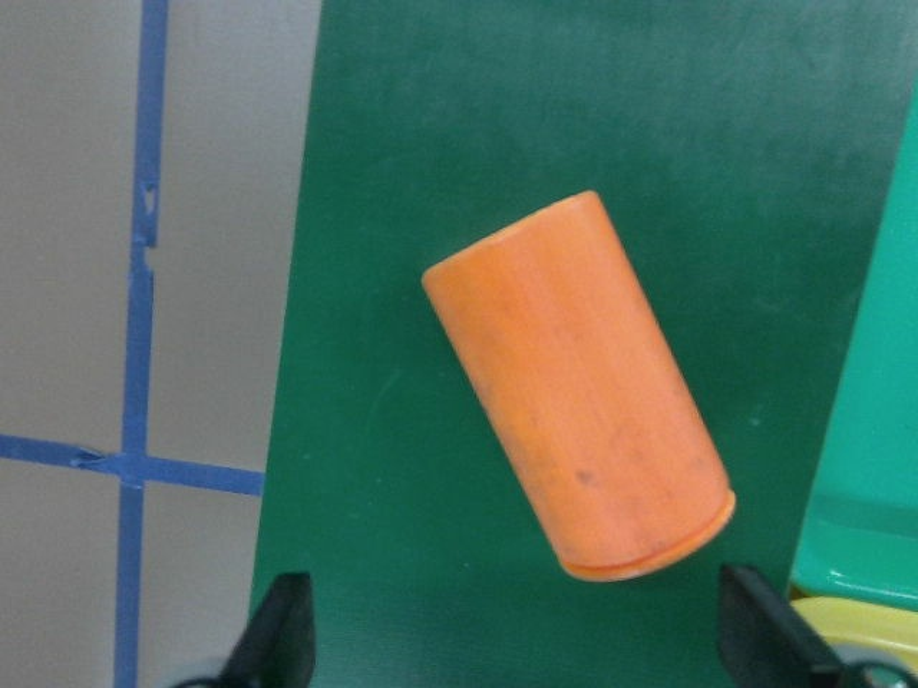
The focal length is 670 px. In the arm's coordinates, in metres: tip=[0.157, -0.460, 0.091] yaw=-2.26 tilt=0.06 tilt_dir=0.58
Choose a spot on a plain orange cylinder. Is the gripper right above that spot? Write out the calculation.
Plain orange cylinder: at (542, 308)
Where the gripper would land: (509, 541)
Error right in the image ≈ 0.008 m
Error up in the image ≈ 0.065 m
Image right, in the arm's axes = (cos(yaw), sin(yaw)) = (cos(-2.26), sin(-2.26)) = (-0.636, -0.772)
Image up, in the arm's axes = (-sin(yaw), cos(yaw)) = (0.772, -0.636)
Move = error right × image right + error up × image up = 0.008 × (-0.636, -0.772) + 0.065 × (0.772, -0.636) = (0.045, -0.048) m
Target = tip + move = (0.157, -0.460) + (0.045, -0.048) = (0.202, -0.508) m
Length of the move = √(0.045² + (-0.048)²) = 0.066 m
Lined up (within 0.02 m)? 0.066 ≥ 0.02, so no
